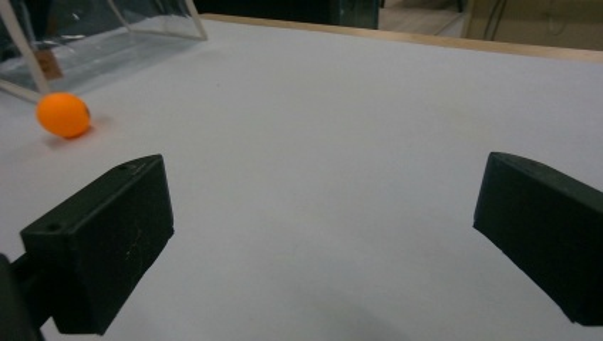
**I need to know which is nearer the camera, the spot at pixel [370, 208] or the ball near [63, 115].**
spot at pixel [370, 208]

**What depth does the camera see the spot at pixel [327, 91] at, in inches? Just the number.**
12.2

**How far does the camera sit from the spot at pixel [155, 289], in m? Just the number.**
0.161

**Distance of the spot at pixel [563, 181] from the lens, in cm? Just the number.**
6.8

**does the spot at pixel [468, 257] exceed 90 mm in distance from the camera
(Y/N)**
Y.

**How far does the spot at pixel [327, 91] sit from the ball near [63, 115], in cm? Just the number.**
24.3

